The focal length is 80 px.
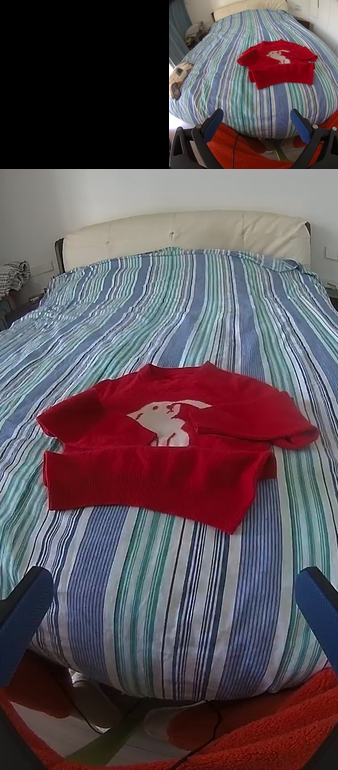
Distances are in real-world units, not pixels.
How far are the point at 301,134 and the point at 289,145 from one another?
568 millimetres

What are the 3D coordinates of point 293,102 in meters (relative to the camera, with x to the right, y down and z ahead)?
(0.159, 0.072, 0.283)

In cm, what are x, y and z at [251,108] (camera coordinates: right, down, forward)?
(-0.7, 9.6, 30.6)

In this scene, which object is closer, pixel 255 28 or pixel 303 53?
pixel 303 53

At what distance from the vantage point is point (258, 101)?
0.32 m

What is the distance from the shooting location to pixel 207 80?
17.30 inches

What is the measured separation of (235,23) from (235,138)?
1.56 m

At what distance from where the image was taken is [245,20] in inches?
41.76

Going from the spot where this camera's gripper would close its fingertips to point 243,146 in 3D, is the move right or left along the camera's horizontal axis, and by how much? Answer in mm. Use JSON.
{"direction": "left", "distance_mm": 43}

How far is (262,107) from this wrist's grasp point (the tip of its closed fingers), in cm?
18.2

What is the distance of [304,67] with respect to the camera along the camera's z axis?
32.8cm

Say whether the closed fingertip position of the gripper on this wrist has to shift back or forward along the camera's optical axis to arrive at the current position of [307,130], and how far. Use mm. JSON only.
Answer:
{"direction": "back", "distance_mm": 72}

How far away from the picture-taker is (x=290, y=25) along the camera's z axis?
760 millimetres

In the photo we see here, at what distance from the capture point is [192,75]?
50.4cm

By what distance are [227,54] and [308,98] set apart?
0.56 m

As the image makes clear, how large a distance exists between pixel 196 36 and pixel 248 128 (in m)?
2.38

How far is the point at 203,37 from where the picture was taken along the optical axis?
1.50 m

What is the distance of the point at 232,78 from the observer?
15.93 inches

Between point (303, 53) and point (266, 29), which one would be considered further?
point (266, 29)

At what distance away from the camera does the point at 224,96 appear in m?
0.35

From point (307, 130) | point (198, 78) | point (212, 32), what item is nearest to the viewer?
point (307, 130)

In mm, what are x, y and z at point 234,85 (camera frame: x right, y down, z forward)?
(-91, 6, 377)

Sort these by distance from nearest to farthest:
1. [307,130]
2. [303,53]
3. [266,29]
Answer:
[307,130], [303,53], [266,29]

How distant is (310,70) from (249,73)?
0.998 ft

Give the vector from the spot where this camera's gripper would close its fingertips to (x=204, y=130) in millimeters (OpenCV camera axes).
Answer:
(-56, 10, -67)

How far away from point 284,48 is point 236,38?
1.631 feet

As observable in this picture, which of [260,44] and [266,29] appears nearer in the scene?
[260,44]
